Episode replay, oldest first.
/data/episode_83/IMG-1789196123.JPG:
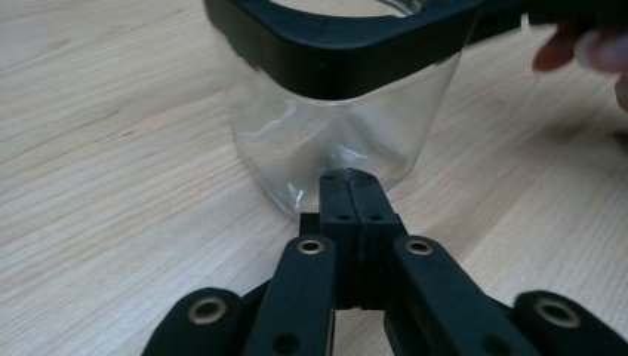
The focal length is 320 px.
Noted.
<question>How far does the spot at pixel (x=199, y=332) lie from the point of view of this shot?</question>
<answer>Approximately 5.2 cm.</answer>
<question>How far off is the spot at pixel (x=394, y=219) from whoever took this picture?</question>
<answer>Approximately 8.3 cm.</answer>
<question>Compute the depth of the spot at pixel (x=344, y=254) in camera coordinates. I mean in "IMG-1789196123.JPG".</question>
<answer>Approximately 8.4 cm.</answer>
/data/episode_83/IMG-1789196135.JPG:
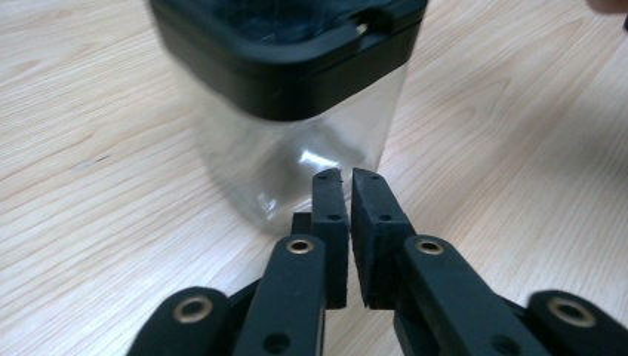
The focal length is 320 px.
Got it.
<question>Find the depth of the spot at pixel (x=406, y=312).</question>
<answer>Approximately 6.9 cm.</answer>
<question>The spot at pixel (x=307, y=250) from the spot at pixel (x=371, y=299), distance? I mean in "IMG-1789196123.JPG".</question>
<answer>Approximately 2.6 cm.</answer>
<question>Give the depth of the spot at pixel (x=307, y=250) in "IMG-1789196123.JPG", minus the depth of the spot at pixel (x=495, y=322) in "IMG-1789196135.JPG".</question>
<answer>2.4 cm.</answer>
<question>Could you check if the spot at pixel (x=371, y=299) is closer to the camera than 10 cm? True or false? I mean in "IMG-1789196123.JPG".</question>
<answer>True.</answer>
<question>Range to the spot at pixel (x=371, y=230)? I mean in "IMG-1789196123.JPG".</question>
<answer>Approximately 8.2 cm.</answer>
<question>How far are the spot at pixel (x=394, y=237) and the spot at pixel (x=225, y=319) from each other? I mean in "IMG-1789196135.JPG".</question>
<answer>Approximately 4.1 cm.</answer>
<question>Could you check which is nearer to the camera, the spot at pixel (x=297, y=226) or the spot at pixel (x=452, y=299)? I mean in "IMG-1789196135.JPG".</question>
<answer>The spot at pixel (x=452, y=299).</answer>
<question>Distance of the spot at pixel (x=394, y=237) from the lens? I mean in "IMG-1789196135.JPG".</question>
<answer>Approximately 7.5 cm.</answer>
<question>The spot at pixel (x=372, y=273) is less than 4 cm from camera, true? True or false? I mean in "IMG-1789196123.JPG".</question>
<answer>False.</answer>
